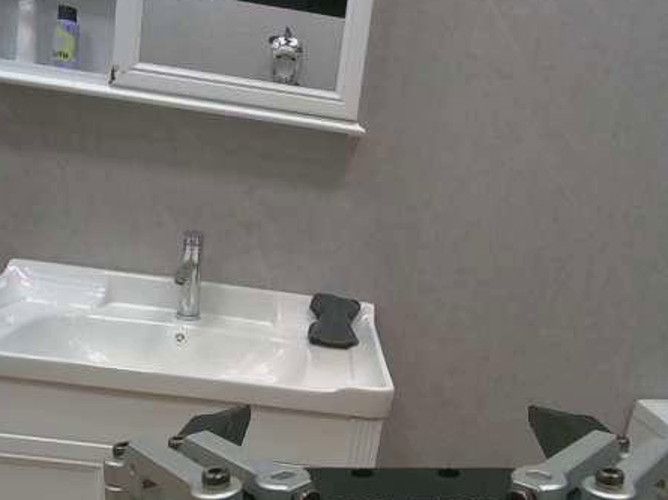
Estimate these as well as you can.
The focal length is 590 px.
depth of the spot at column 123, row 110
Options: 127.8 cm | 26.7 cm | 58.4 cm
127.8 cm
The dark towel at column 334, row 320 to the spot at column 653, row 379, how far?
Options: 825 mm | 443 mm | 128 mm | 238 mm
825 mm
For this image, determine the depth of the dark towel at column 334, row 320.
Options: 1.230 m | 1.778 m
1.230 m
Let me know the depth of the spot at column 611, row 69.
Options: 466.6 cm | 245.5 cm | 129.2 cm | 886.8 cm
129.2 cm
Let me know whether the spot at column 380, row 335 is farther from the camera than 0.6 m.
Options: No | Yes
Yes
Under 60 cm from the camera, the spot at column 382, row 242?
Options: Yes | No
No
